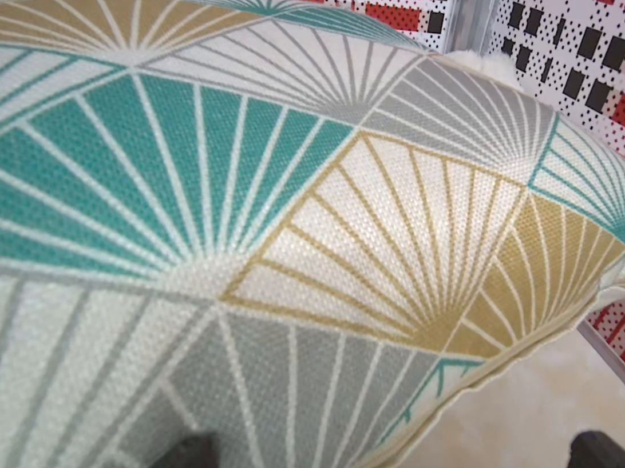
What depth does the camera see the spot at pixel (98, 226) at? About 9.0 cm.
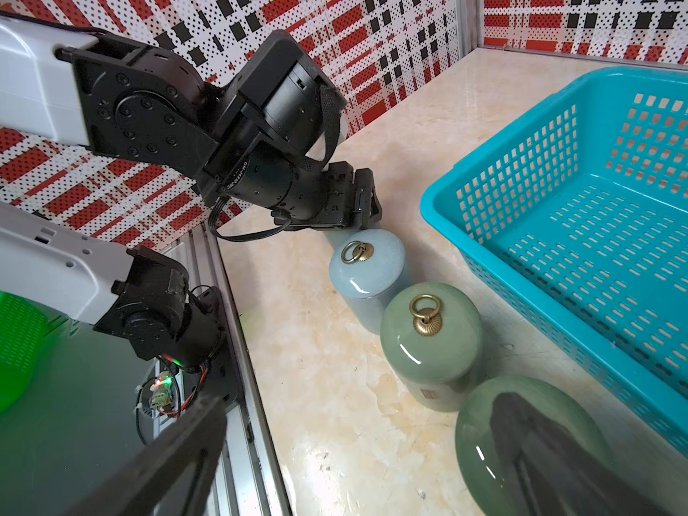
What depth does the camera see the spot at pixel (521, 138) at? About 29.8 cm.
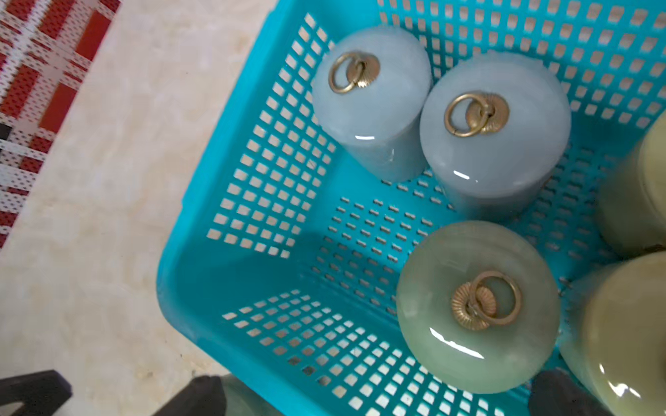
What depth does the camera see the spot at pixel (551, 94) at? About 16.8 cm.
